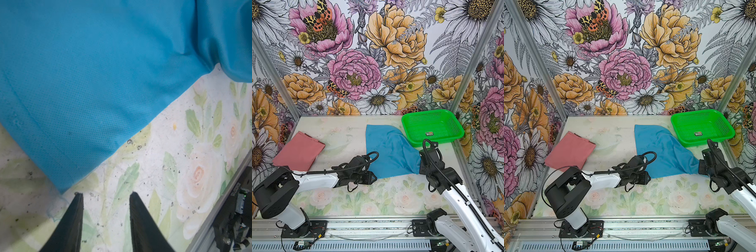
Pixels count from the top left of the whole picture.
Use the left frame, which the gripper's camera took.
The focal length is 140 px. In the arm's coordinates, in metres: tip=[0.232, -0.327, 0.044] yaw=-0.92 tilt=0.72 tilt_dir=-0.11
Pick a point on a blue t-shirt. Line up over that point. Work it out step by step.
Blue t-shirt: at (74, 76)
Spot straight below the gripper: (86, 185)
Offset right in the picture ≈ -0.013 m
Offset up in the picture ≈ 0.084 m
Picture right, in the arm's axes = (cos(yaw), sin(yaw)) = (cos(-0.92), sin(-0.92)) = (0.606, -0.796)
Picture up, in the arm's axes = (-sin(yaw), cos(yaw)) = (0.796, 0.606)
Move = offset right × picture right + offset up × picture up = -0.013 × (0.606, -0.796) + 0.084 × (0.796, 0.606) = (0.059, 0.061) m
Target = tip + move = (0.232, -0.327) + (0.059, 0.061) = (0.291, -0.266) m
Length of the move = √(0.059² + 0.061²) = 0.085 m
Lined up before moving (within 0.02 m)? 0.085 ≥ 0.02, so no
